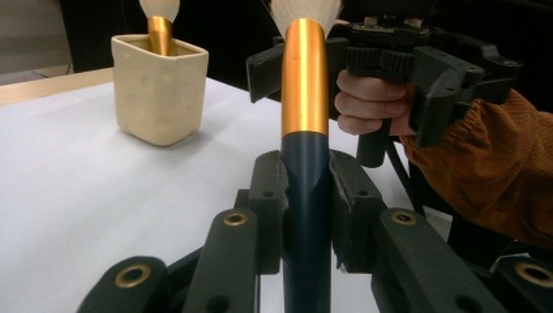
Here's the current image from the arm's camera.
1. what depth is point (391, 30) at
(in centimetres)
about 17.4 centimetres
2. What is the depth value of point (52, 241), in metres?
about 0.201 metres
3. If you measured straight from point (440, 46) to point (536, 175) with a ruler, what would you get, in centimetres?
about 18.8 centimetres
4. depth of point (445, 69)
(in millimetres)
about 134 millimetres
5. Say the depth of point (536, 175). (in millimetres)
about 263 millimetres
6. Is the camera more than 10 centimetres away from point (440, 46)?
yes
